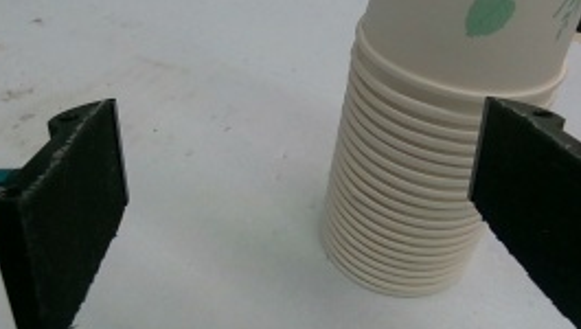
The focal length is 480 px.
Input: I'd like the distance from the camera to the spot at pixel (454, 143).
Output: ~15.9 cm
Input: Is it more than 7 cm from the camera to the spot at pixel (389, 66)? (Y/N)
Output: Y
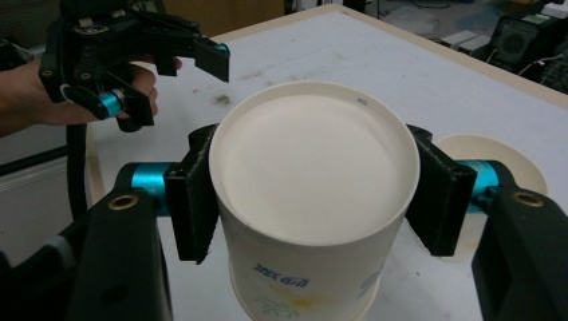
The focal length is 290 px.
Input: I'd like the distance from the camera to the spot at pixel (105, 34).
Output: ~22.1 cm
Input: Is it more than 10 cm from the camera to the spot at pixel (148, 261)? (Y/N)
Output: N
